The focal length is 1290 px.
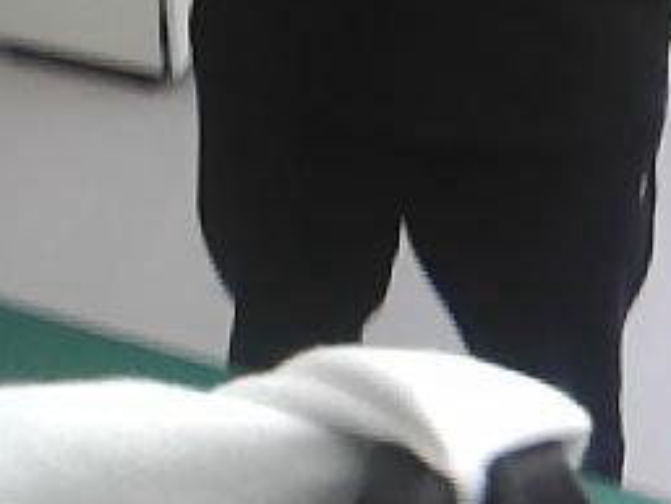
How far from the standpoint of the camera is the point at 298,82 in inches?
41.63

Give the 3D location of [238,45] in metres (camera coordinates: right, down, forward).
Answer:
(-0.080, -0.172, 1.080)

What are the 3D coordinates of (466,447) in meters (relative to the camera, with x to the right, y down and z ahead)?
(0.011, 0.017, 0.110)

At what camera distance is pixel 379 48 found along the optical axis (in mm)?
1011

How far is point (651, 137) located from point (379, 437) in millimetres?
1021

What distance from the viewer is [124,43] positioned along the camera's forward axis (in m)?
2.476

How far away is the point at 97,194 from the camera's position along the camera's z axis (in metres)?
2.274

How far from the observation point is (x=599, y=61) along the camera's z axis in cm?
100.9

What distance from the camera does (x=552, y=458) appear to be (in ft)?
0.367

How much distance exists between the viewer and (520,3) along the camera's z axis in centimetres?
97.0

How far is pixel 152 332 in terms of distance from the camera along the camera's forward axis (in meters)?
2.015

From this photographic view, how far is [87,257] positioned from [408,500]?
2088 millimetres

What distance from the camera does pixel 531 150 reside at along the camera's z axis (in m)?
1.040

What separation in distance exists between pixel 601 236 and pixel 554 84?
165mm

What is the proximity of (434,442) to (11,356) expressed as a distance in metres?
0.772

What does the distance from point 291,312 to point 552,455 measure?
44.02 inches

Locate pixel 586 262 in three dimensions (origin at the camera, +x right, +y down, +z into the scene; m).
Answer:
(0.219, 0.010, 1.116)

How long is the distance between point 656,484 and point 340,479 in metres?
1.685
